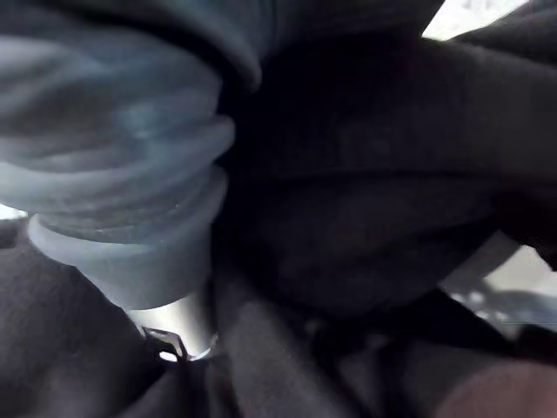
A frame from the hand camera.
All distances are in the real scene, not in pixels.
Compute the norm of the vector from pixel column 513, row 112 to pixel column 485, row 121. 0.3 in
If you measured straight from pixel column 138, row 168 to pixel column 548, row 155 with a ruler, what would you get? 3.7 in
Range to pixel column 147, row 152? 1.5 in
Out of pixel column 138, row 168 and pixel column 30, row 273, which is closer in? Pixel column 138, row 168
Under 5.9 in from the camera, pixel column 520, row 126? Yes
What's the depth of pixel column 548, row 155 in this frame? 2.6 in
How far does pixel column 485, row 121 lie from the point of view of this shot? 2.5 in
